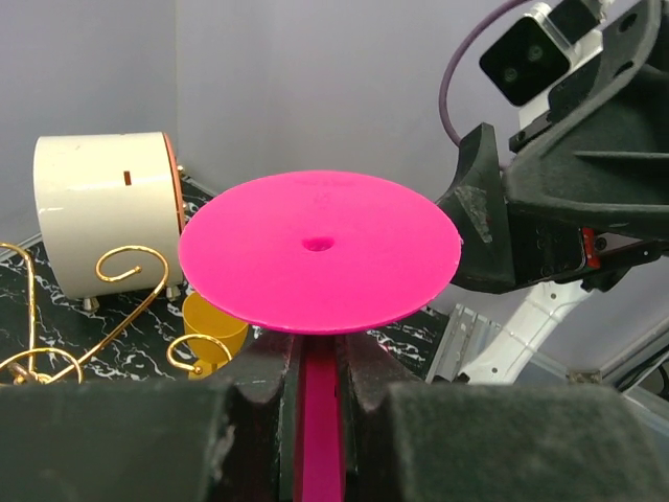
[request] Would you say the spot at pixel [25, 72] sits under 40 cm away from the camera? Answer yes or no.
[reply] no
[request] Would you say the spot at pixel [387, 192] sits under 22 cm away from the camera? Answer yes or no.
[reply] yes
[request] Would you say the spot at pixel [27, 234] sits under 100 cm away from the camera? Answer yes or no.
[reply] yes
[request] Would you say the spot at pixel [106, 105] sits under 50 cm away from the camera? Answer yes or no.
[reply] no
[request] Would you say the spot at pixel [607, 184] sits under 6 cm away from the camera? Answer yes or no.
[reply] no
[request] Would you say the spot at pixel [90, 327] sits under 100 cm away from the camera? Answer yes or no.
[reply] yes
